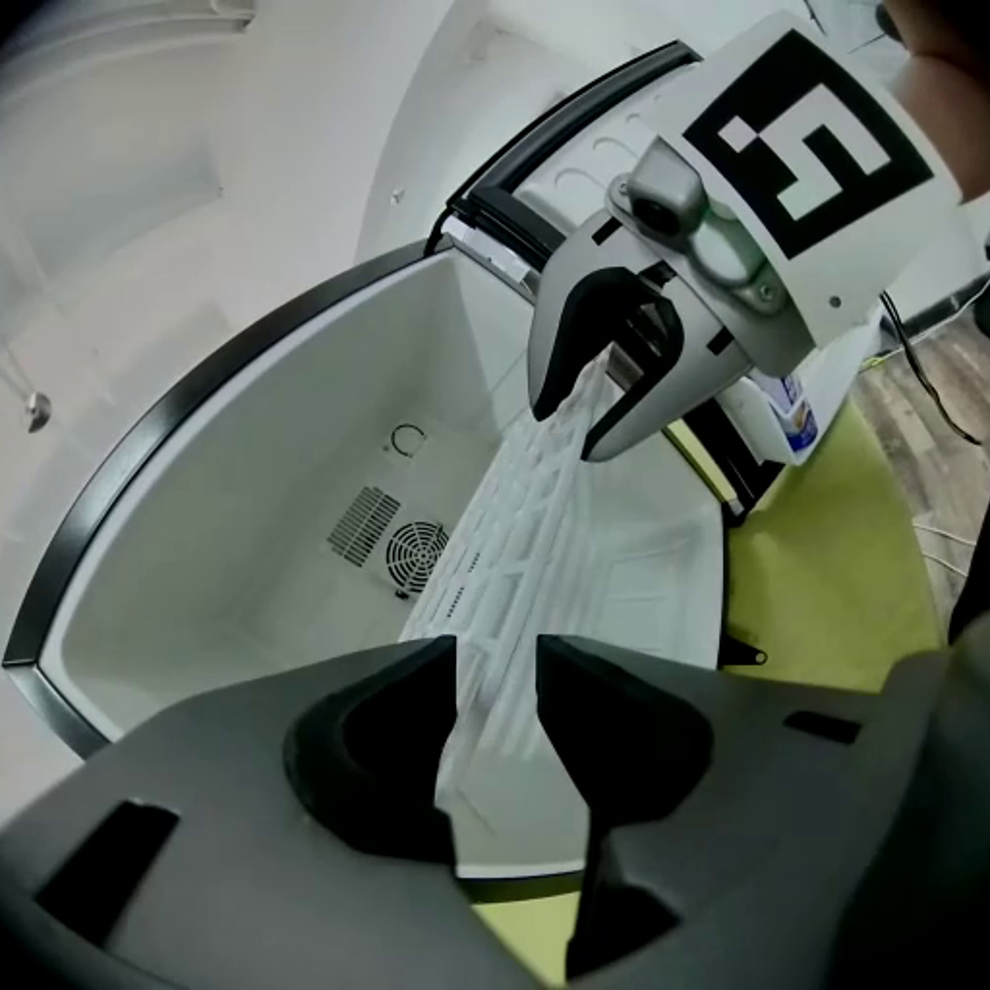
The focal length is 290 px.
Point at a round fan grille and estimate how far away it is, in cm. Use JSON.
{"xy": [414, 548], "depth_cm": 32.9}
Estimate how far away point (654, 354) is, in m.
0.23
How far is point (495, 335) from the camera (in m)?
0.27
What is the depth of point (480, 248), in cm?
22.3
